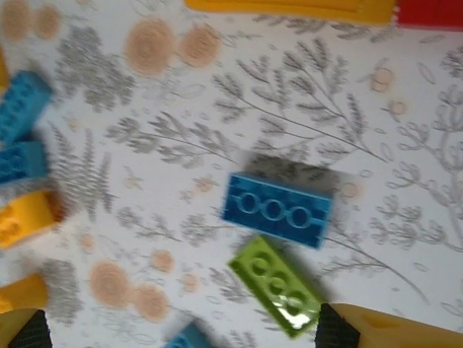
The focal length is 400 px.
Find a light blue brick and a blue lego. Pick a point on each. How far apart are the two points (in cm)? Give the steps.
Light blue brick: pixel (27, 95), depth ≈ 32.5 cm
Blue lego: pixel (280, 210), depth ≈ 24.1 cm
Offset in the image plane ≈ 20.5 cm
Depth offset = 32.5 − 24.1 = 8.4 cm
Total distance = √(offset in the image plane² + depth offset²) = √(20.5² + 8.4²) = 22.2 cm
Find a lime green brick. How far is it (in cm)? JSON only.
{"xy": [289, 296], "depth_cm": 25.3}
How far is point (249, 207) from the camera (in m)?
0.250
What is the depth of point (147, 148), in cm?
30.4
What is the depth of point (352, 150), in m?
0.239
